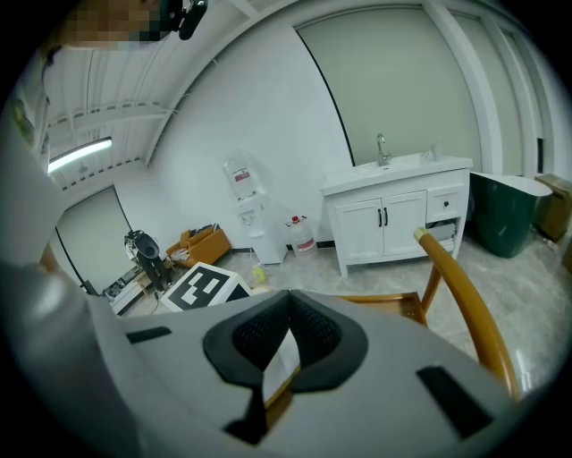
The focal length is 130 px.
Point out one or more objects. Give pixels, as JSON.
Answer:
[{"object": "curved wooden rail", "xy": [465, 294]}]

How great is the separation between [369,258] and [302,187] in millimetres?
891

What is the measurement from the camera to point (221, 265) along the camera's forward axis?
81.44 inches

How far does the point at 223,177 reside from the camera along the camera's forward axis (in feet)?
5.276

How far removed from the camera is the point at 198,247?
1.754 m

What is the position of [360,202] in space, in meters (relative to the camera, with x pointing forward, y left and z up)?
(0.744, -0.423, 0.139)

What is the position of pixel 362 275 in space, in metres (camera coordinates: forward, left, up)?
(1.019, -0.612, -0.414)

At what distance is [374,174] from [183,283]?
0.882 metres

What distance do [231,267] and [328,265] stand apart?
1.425 meters

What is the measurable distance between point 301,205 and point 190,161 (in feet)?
6.066

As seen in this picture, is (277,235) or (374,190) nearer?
(374,190)

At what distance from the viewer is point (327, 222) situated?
139.5 centimetres

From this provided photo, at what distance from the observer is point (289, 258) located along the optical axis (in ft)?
5.279

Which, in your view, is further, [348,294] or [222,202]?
[222,202]

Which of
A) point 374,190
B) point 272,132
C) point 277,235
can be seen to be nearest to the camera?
point 374,190

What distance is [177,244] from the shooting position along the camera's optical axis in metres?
2.558

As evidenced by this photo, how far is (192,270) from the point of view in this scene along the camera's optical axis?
0.127m

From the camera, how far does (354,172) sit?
95.0 cm
